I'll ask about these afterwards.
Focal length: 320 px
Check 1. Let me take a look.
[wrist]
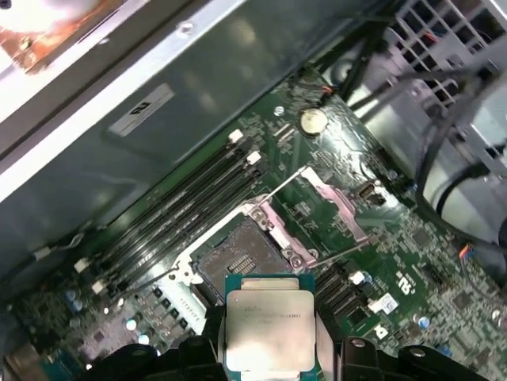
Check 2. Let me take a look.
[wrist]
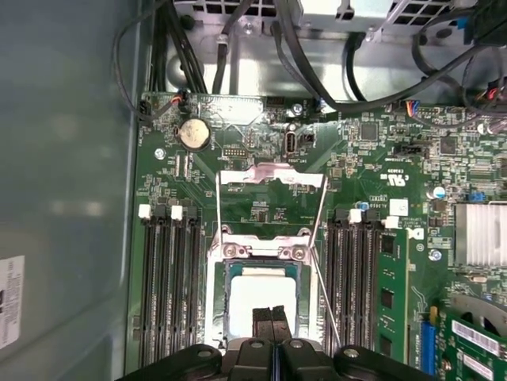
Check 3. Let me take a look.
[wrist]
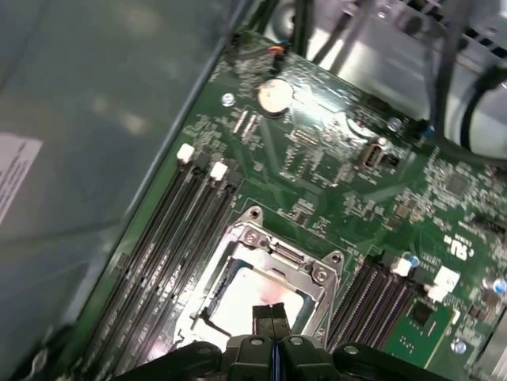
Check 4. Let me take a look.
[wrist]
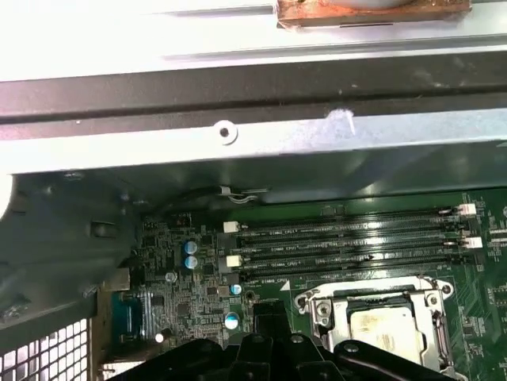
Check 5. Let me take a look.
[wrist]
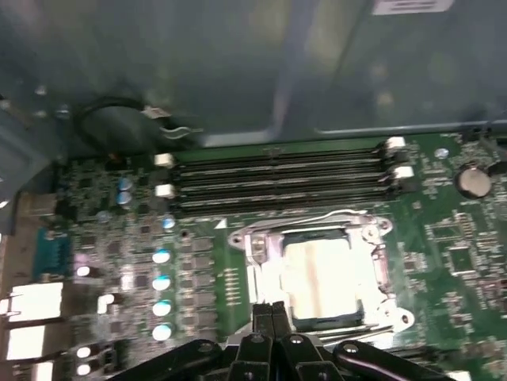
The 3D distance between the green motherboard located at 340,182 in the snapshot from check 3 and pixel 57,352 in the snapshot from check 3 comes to 19.5 centimetres.
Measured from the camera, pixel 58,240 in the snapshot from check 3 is 12.2 centimetres away.
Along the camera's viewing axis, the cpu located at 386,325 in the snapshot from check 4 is 19.0 centimetres out.
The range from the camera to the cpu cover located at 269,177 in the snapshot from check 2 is 21.7 centimetres.
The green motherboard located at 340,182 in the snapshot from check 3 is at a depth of 18.9 centimetres.
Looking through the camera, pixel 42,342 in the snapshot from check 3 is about 16.8 centimetres away.
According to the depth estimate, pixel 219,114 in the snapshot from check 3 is 18.7 centimetres from the camera.
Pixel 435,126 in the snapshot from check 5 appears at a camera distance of 21.5 centimetres.
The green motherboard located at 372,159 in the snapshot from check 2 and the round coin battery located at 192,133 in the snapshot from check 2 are 12.7 centimetres apart.
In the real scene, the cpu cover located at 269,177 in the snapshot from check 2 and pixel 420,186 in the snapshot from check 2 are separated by 10.8 centimetres, point to point.
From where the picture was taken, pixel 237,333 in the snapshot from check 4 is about 19.4 centimetres away.
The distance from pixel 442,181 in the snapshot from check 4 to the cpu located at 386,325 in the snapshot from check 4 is 9.2 centimetres.
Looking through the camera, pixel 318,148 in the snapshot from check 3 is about 18.8 centimetres away.
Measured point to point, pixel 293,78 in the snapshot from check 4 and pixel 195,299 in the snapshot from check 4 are 16.9 centimetres apart.
